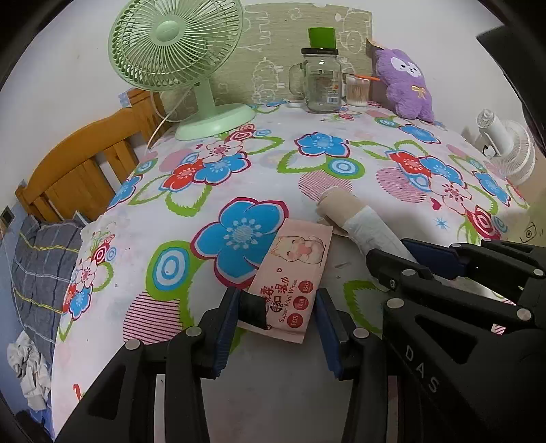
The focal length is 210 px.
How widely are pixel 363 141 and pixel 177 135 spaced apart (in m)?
0.346

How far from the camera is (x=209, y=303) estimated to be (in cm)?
13.3

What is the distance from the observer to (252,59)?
36.0 cm

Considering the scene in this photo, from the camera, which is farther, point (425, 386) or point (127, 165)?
point (127, 165)

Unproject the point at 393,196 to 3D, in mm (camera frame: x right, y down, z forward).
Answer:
(116, -41, 181)

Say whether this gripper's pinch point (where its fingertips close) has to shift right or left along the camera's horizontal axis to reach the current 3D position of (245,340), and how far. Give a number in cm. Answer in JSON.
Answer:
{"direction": "left", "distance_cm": 1.8}

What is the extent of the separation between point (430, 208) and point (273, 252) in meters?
0.164

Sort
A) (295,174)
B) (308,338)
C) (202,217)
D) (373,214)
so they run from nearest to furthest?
(308,338) → (373,214) → (202,217) → (295,174)

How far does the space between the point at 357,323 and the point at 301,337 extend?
0.037 m

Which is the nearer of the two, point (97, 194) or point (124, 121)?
point (124, 121)

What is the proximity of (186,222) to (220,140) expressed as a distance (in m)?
0.190

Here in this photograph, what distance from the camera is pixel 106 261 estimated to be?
6.59 inches

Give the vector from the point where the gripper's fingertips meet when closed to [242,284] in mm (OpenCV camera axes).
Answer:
(-22, -3, 10)

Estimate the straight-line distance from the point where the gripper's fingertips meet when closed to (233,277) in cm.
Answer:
3.3

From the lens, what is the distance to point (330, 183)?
7.94 inches

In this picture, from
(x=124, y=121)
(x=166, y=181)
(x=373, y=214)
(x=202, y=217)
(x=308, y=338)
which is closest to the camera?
(x=308, y=338)

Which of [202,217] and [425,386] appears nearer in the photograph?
[425,386]

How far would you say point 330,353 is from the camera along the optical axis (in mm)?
78

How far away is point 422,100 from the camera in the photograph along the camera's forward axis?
30.9cm

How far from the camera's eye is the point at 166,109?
422mm

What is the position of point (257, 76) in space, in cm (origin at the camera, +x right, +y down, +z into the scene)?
(-4.2, -39.2, 39.7)

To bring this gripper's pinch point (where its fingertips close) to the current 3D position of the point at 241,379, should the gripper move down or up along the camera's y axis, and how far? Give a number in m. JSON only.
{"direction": "down", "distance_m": 0.046}

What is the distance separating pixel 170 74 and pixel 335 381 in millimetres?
393

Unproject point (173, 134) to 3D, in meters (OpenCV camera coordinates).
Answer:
(-0.223, -0.228, 0.384)

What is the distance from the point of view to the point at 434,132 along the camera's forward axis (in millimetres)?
299

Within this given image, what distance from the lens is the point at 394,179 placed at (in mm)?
199

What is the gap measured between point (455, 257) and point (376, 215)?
67 mm
